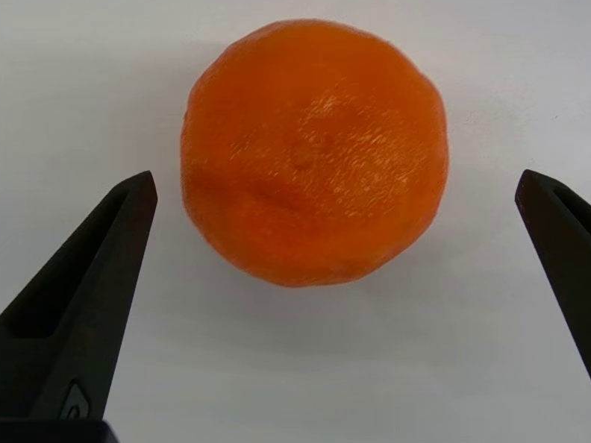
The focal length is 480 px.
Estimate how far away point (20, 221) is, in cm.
18.3
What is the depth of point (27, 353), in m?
0.071
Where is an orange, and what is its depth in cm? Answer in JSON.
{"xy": [314, 145], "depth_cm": 10.4}
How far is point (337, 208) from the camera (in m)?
0.107
